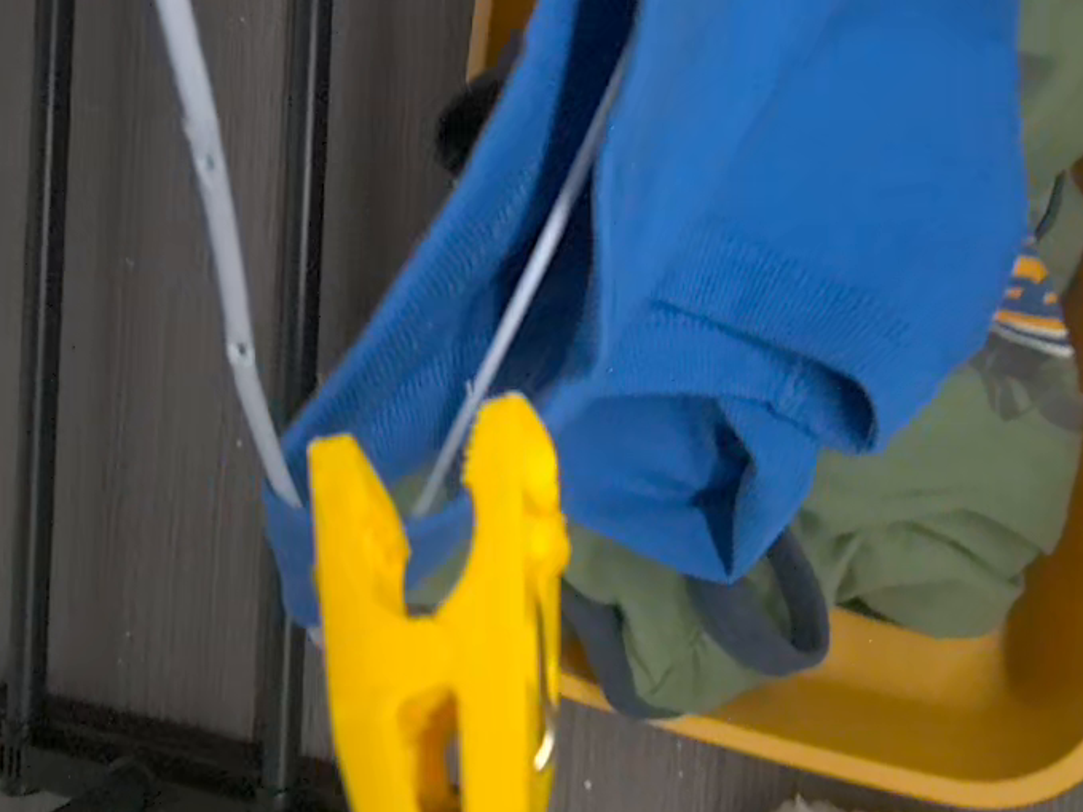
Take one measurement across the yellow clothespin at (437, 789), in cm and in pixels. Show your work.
Physical size ≈ 1.6 cm
Endpoints: (347, 795), (549, 782)
Apparent size = √((549 - 347)² + (795 - 782)²) = 202 px
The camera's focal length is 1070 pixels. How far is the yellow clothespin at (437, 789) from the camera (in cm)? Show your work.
Distance from the camera = focal length × physical size / apparent size = 1070 × 1.6 / 202 = 8.5 cm
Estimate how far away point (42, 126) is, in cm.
55.6
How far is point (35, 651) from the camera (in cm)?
56.0
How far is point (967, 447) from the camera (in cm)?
34.6
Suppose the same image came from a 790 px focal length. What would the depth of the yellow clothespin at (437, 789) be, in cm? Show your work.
Distance from the camera = focal length × physical size / apparent size = 790 × 1.6 / 202 = 6.3 cm
